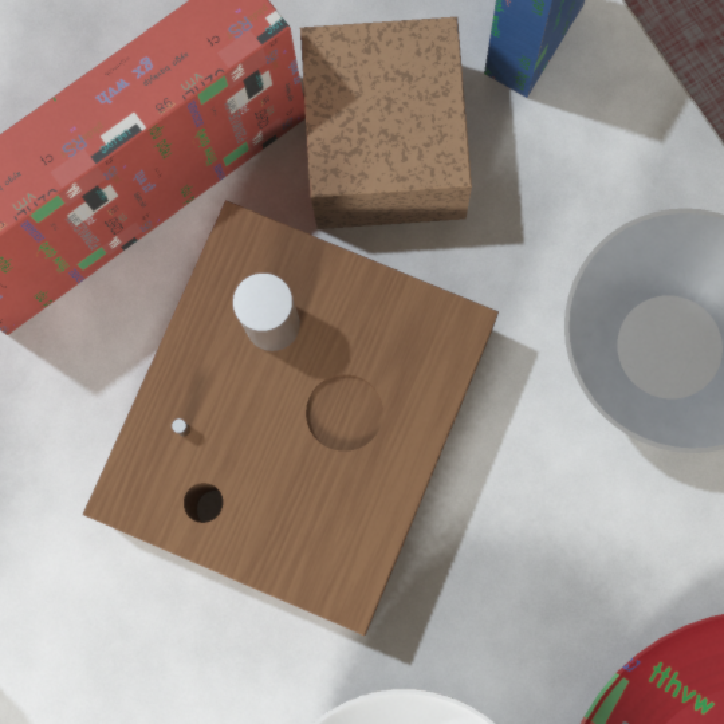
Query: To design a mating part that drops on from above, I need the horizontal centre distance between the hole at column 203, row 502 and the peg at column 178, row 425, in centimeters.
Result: approximately 4 cm
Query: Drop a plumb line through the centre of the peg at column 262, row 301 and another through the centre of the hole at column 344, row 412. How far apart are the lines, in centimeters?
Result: approximately 5 cm
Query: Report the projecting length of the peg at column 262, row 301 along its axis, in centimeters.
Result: approximately 5 cm
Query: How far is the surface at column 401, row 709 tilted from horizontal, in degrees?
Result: approximately 59 deg
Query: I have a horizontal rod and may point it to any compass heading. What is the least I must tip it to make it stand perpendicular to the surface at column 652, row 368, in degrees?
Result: approximately 90 deg
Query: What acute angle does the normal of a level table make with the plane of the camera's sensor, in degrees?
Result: approximately 80 deg
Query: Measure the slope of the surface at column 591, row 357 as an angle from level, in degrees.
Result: approximately 57 deg
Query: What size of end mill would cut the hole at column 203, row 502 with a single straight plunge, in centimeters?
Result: approximately 2 cm
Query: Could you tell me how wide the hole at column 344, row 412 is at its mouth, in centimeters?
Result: approximately 4 cm
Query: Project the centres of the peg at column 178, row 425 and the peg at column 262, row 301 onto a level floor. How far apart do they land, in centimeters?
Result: approximately 7 cm
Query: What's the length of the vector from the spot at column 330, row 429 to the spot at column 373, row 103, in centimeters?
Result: approximately 16 cm
